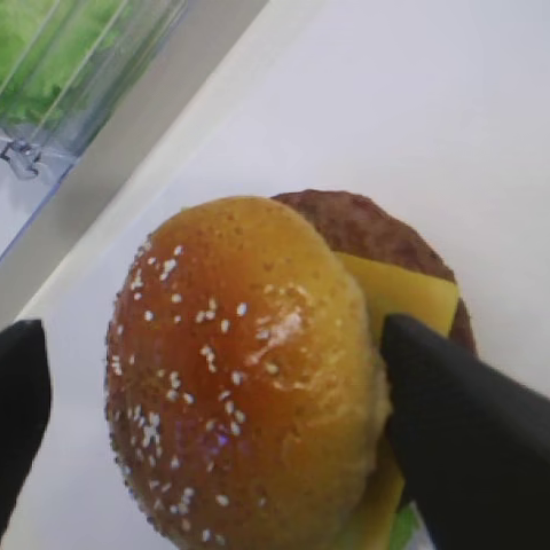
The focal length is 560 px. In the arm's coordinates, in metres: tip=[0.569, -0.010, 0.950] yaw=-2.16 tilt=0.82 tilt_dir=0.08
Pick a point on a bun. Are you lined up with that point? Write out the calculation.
Bun: pixel (248, 403)
Spot straight below the gripper: (212, 378)
Offset right in the image: about 0.016 m
Offset up in the image: about -0.005 m
Image right, in the arm's axes = (cos(yaw), sin(yaw)) = (cos(-2.16), sin(-2.16)) = (-0.556, -0.831)
Image up, in the arm's axes = (-sin(yaw), cos(yaw)) = (0.831, -0.556)
Move = offset right * image right + offset up * image up = 0.016 * (-0.556, -0.831) + (-0.005) * (0.831, -0.556) = (-0.013, -0.011) m
Target = tip + move = (0.569, -0.010) + (-0.013, -0.011) = (0.556, -0.021) m
Length of the move = sqrt((-0.013)^2 + (-0.011)^2) = 0.017 m
Lined up (within 0.02 m)? 0.017 < 0.02, so yes
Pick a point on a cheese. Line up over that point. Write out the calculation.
Cheese: pixel (393, 289)
Spot straight below the gripper: (212, 378)
Offset right in the image: about 0.030 m
Offset up in the image: about 0.021 m
Image right, in the arm's axes = (cos(yaw), sin(yaw)) = (cos(-2.16), sin(-2.16)) = (-0.556, -0.831)
Image up, in the arm's axes = (-sin(yaw), cos(yaw)) = (0.831, -0.556)
Move = offset right * image right + offset up * image up = 0.030 * (-0.556, -0.831) + 0.021 * (0.831, -0.556) = (0.001, -0.037) m
Target = tip + move = (0.569, -0.010) + (0.001, -0.037) = (0.570, -0.047) m
Length of the move = sqrt(0.001^2 + (-0.037)^2) = 0.037 m
Lined up to begin with (within 0.02 m)? 0.037 >= 0.02, so no
